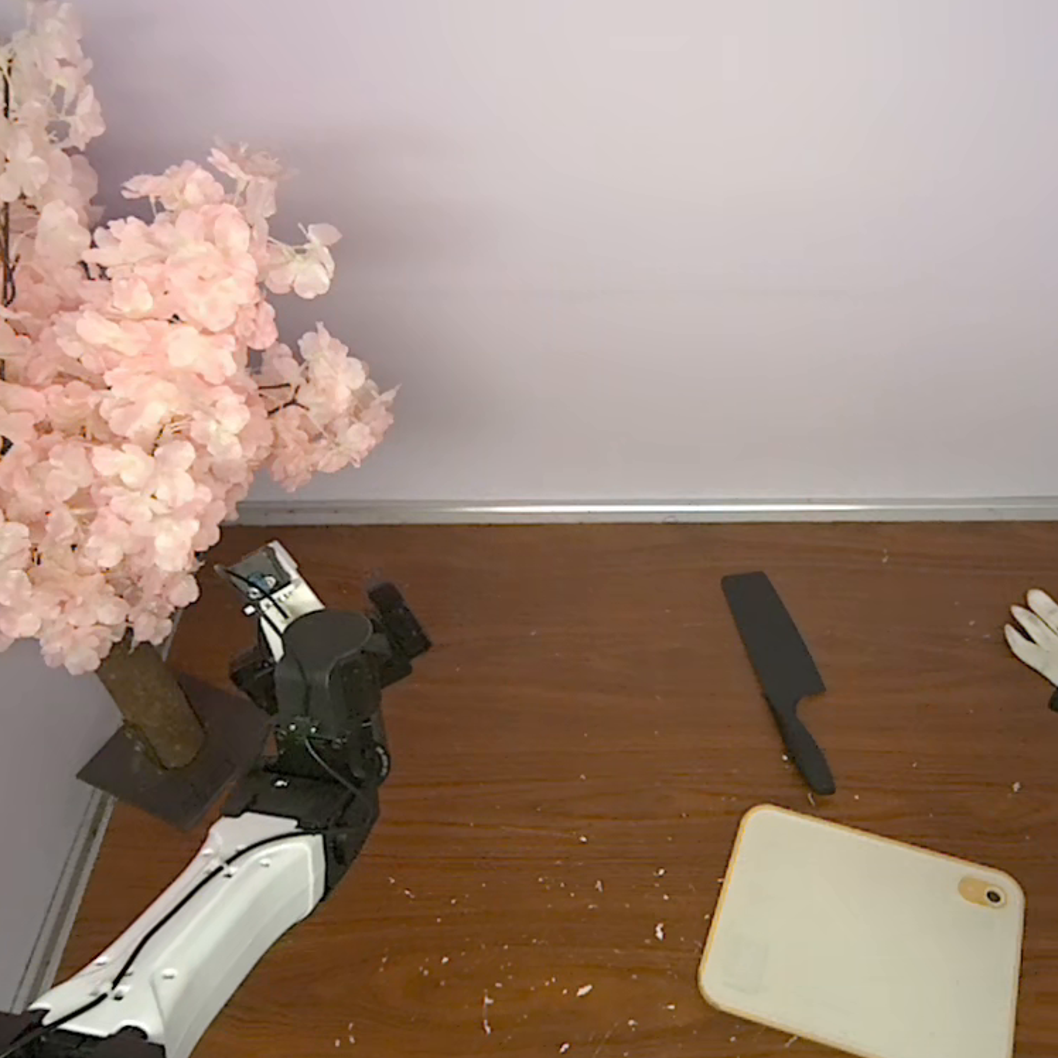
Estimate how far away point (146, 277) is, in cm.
64.4
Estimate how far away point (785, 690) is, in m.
1.077
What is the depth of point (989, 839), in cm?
96.9
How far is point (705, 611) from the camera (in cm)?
113.9
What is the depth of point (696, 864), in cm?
95.1
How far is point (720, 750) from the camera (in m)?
1.028
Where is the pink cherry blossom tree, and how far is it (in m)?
(106, 368), 0.652 m
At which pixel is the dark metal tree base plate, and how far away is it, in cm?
(123, 770), 102.4 cm
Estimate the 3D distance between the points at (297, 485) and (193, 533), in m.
0.127
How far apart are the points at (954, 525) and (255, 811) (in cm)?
89.9
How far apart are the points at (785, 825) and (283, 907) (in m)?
0.522
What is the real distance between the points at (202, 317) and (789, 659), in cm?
68.0
